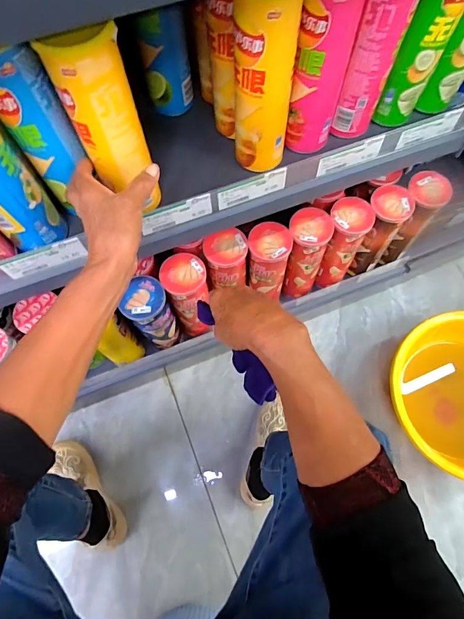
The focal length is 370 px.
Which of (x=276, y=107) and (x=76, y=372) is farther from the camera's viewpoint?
(x=276, y=107)

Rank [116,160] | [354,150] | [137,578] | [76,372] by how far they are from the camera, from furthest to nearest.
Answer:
[137,578], [354,150], [116,160], [76,372]

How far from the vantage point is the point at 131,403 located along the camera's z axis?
2.699ft

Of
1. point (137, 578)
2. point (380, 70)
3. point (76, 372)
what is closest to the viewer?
point (76, 372)

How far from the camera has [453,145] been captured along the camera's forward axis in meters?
0.56

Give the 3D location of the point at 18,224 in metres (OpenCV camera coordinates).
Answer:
(-0.237, -0.094, 0.418)

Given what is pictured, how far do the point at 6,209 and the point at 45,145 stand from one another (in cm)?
7.8

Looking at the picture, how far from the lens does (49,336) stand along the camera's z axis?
0.31m

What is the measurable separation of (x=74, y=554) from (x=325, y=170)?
842mm

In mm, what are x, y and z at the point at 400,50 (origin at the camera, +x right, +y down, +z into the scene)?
(203, -311, 455)

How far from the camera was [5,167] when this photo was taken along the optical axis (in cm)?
36.7

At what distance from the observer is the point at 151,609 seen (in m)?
0.68

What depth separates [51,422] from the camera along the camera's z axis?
0.983ft

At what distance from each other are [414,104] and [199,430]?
705 millimetres

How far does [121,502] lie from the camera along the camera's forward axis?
751 mm

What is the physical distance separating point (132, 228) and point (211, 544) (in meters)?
0.66

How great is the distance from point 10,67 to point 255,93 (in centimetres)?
23.4

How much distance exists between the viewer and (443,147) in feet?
1.83

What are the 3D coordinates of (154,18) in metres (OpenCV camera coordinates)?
(-0.091, -0.341, 0.452)

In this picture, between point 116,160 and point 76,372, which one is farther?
point 116,160

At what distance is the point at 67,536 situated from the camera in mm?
577

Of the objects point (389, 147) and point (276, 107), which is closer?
point (276, 107)

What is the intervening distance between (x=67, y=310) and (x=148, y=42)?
371 mm
